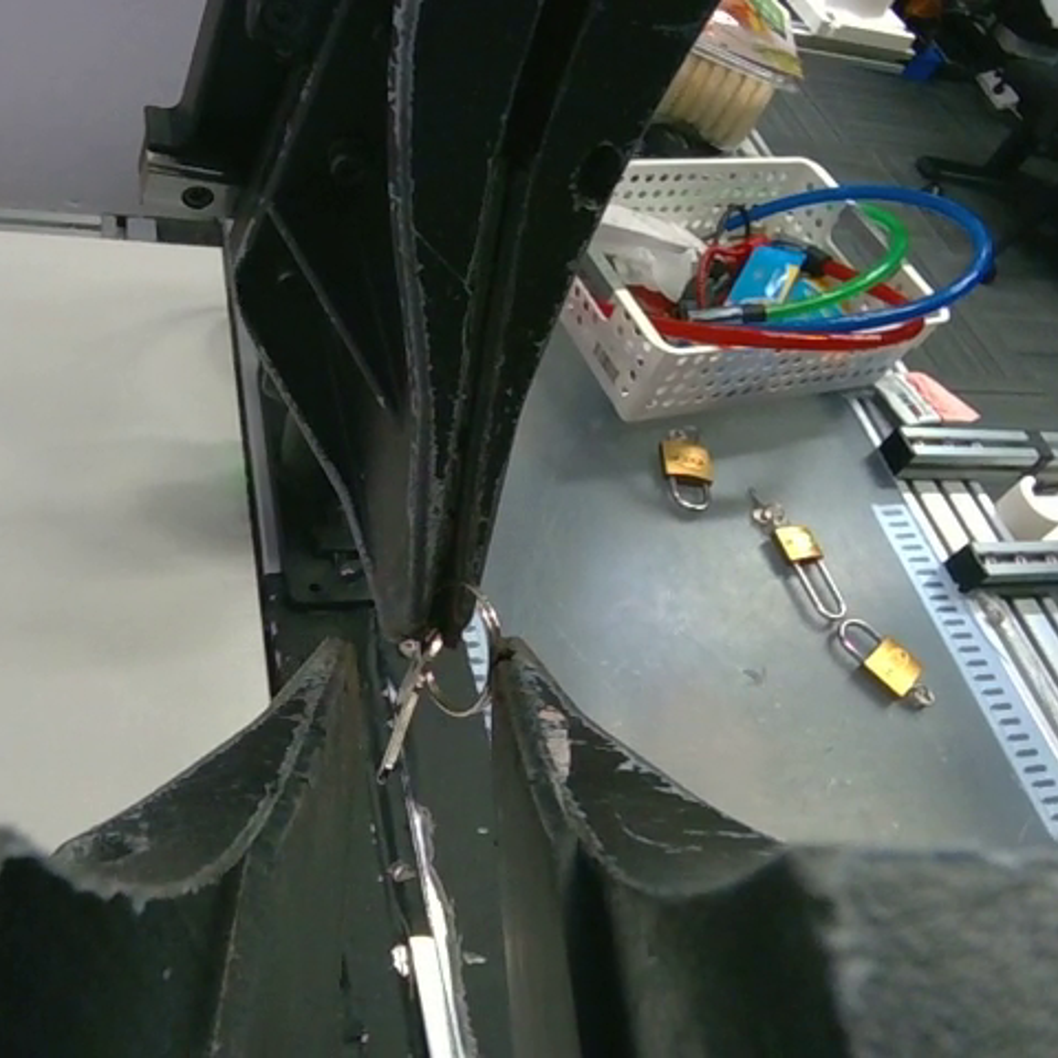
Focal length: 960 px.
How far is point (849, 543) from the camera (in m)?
0.694
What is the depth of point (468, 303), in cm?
14.5
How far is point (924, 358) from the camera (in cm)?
235.0
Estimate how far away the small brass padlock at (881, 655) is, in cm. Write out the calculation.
Physical size ≈ 7.4 cm
Edges: (845, 620), (931, 703)
Size in the image = √((931 - 845)² + (703 - 620)²) = 120 px
Depth = focal length · physical size / size in the image = 960 · 7.4 / 120 = 59.2 cm
